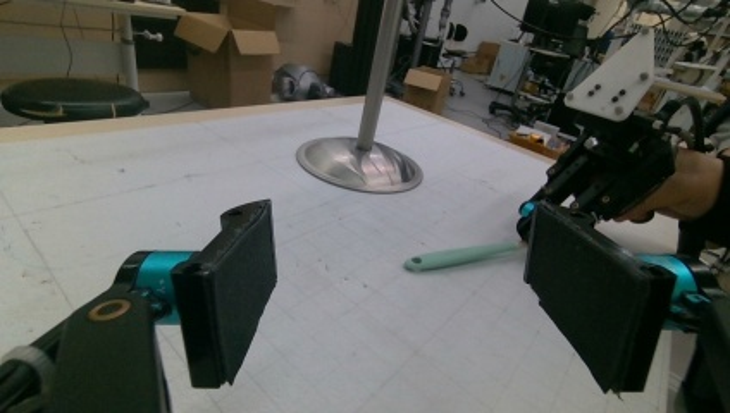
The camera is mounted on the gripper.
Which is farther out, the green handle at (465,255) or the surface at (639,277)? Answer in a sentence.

When the green handle at (465,255) and the surface at (639,277) are compared by camera distance, the farther is the green handle at (465,255).

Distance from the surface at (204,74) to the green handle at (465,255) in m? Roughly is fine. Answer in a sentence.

The straight-line distance between the green handle at (465,255) and the surface at (204,74) is 2.4 m.

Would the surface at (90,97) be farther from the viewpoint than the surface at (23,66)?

Nope

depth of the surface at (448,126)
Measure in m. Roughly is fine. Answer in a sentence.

Seen from the camera, the surface at (448,126) lies at a depth of 0.7 m.

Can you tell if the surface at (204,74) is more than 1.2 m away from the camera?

Yep

